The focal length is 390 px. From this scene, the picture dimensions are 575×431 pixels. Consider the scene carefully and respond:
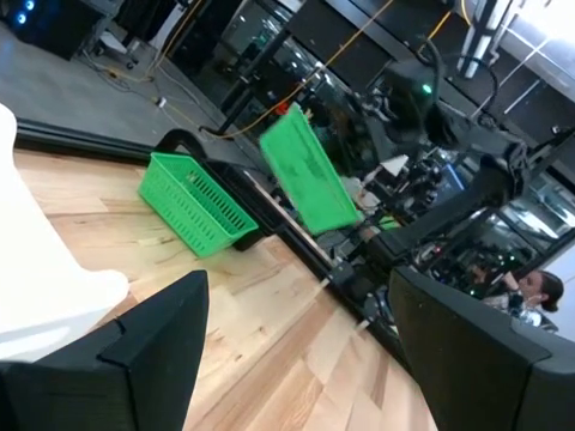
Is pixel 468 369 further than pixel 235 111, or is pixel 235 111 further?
pixel 235 111

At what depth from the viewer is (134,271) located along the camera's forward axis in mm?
381

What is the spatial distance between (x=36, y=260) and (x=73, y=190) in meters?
0.151

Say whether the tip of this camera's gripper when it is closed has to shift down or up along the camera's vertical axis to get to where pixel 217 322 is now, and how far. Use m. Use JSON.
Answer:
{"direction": "down", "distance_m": 0.097}

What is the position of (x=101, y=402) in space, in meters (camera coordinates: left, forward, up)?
(0.025, 0.050, -0.025)

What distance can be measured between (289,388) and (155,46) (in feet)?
14.352

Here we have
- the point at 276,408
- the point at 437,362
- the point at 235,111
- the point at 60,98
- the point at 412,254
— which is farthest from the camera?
the point at 235,111

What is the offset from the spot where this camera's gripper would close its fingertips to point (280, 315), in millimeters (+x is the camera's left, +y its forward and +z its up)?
(13, 440, -122)

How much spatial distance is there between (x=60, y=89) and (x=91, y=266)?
279.3 centimetres

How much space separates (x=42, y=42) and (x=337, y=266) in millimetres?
3074

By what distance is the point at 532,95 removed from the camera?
4.252 meters

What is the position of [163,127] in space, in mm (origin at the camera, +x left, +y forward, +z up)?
(1155, 3545, 818)

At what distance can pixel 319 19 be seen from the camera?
4.180 meters

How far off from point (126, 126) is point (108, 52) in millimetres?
1116

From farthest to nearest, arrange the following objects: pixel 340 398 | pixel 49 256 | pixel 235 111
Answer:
pixel 235 111 > pixel 340 398 > pixel 49 256

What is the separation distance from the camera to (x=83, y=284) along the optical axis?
0.740ft

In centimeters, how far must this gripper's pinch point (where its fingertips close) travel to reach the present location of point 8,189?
26.5

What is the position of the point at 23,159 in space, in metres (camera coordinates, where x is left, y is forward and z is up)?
(0.269, 0.377, 0.057)

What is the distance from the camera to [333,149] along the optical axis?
537mm

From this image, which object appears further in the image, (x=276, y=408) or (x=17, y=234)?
(x=276, y=408)

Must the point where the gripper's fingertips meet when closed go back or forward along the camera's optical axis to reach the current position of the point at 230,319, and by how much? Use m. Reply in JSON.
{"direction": "forward", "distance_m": 0.337}

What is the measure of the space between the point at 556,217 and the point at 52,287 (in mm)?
4787

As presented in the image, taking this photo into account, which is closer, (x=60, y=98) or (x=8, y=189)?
(x=8, y=189)

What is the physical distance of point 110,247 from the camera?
0.380 metres

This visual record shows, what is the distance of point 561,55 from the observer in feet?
12.673

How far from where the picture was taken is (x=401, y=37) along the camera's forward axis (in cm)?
426.9

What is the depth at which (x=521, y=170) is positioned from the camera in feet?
2.359
